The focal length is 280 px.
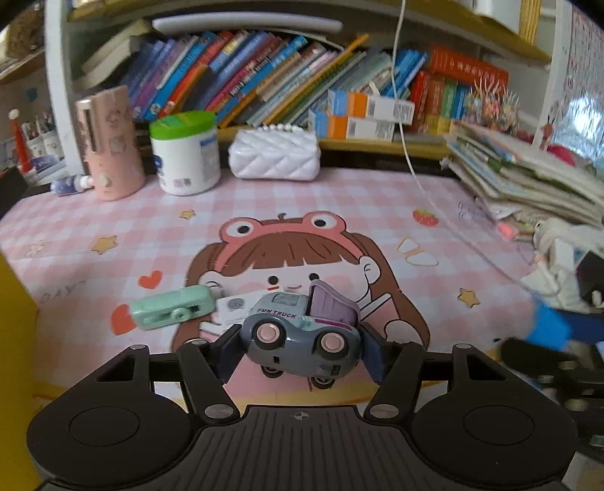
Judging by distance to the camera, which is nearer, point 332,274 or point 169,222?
point 332,274

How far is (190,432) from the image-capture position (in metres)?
0.05

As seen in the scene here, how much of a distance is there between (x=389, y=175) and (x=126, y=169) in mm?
410

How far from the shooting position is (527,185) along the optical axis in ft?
0.91

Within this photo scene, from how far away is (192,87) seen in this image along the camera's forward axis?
391 millimetres

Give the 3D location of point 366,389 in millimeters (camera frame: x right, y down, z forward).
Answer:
(44, 90, 179)

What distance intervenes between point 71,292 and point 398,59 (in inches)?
24.45

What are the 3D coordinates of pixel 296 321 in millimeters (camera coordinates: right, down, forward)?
(-3, 28, 130)

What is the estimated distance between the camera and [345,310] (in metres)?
0.14

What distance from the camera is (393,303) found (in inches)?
9.36

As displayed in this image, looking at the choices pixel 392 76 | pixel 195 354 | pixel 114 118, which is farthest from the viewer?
pixel 392 76

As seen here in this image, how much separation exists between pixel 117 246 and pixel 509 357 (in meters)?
0.41

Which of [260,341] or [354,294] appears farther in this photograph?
[354,294]

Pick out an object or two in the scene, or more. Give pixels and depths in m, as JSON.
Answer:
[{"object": "pink cartoon mat", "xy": [302, 212], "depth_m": 0.337}, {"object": "white card", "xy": [234, 307], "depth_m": 0.208}, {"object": "grey toy truck", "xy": [302, 340], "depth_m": 0.124}, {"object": "mint green clip", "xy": [172, 307], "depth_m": 0.194}, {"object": "white quilted purse", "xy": [274, 157], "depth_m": 0.352}, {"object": "pink cup", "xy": [111, 151], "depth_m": 0.300}]

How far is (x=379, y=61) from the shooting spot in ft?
1.31

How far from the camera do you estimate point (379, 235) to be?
312 millimetres

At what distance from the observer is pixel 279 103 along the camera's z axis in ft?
1.44

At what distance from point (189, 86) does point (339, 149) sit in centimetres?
28.6
